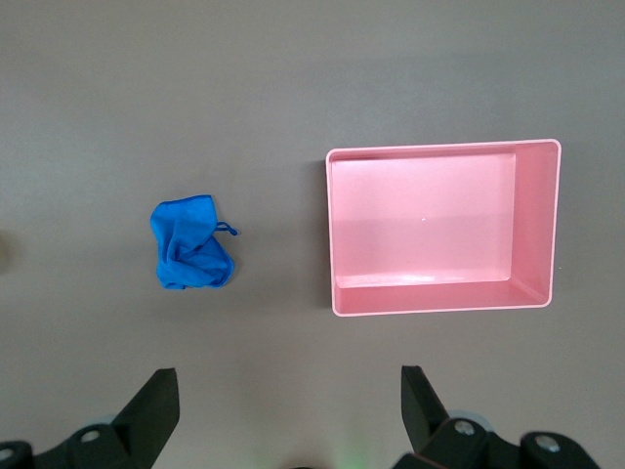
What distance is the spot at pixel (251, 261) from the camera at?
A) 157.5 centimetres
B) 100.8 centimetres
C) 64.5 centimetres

C)

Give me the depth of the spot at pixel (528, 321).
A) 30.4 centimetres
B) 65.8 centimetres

B)

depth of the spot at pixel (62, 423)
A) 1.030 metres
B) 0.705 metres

B)

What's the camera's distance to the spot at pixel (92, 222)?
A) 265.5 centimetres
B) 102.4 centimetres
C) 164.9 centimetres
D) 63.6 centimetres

D)

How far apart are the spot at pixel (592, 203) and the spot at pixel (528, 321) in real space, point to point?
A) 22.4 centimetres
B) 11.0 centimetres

A)

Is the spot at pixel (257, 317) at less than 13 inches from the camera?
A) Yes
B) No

B)

